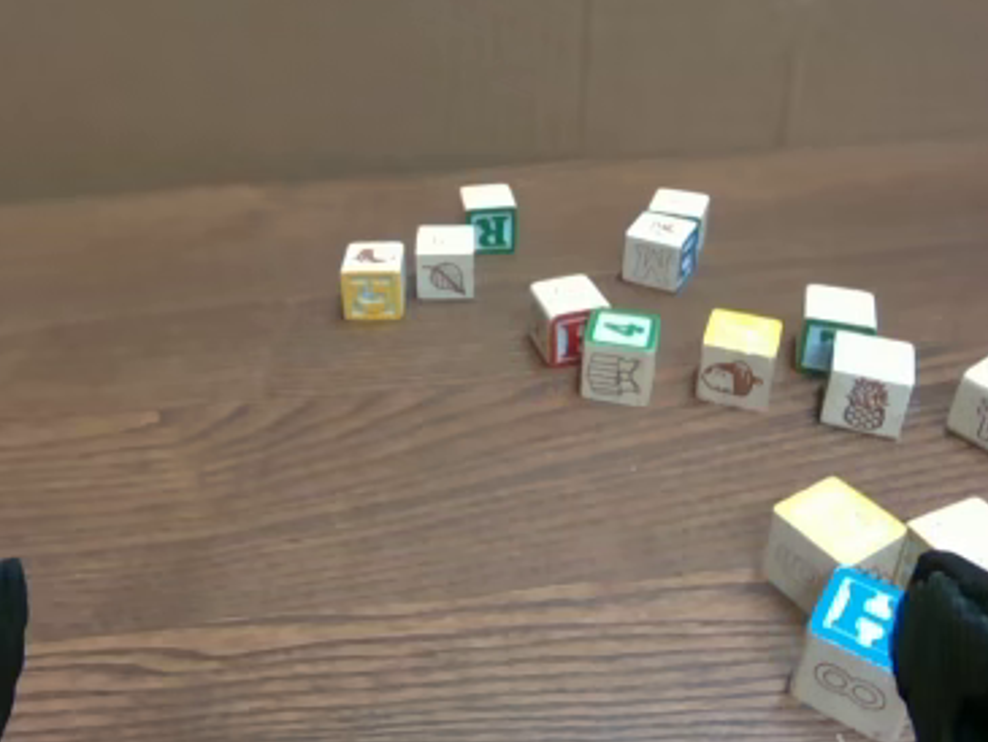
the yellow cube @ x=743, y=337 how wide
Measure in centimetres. Around 3.0 cm
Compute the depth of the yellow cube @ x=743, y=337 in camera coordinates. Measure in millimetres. Around 377 mm
